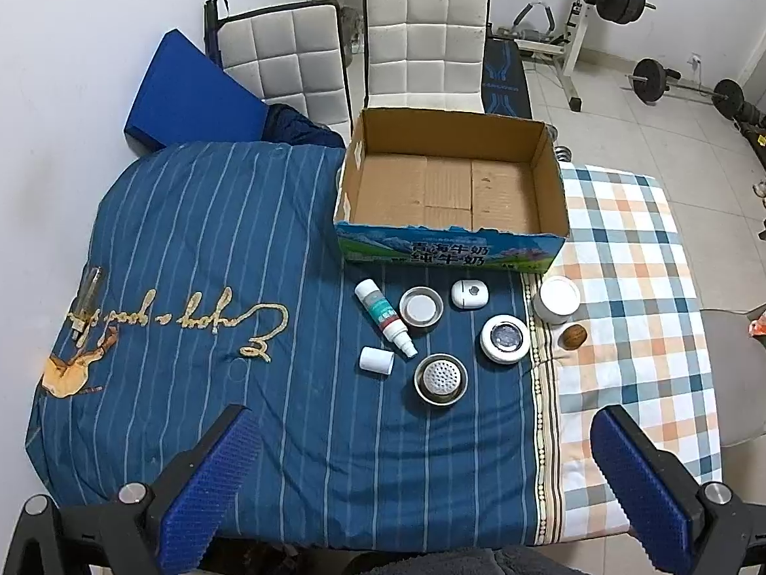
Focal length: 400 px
Operator: In the camera image, which one lacks the other on its right side: the steel strainer cup at (440, 378) or the brown walnut at (574, 336)?
Robot: The brown walnut
Operator: With the camera looking straight north, which compass direction, west or east, leads from the white spray bottle at (386, 317) toward the white jar at (560, 298)?
Robot: East
Operator: Asked which side of the white jar at (560, 298) the white spray bottle at (386, 317) is on, which answer would be a lie, right or left?
Robot: Right
Operator: Rotate the picture 90 degrees anticlockwise: which edge, bottom or top, is the brown walnut at (574, 336) now closer to?
Robot: Top
